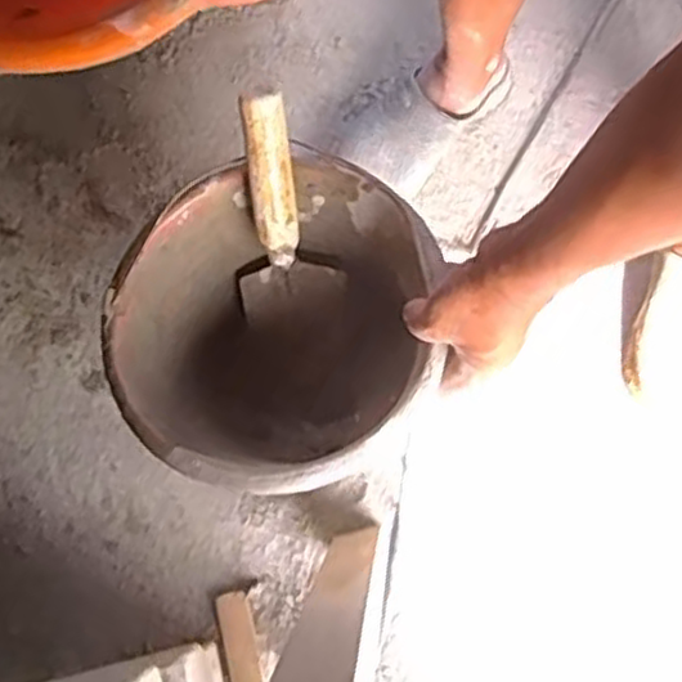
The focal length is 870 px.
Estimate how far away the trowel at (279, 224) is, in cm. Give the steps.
Edges: (246, 95), (298, 317)
Real size ≈ 18.2 cm
Size in pixels = √((298 - 246)² + (317 - 95)²) = 228 px
Distance from the camera = focal length · real size / size in pixels = 870 · 18.2 / 228 = 69.4 cm
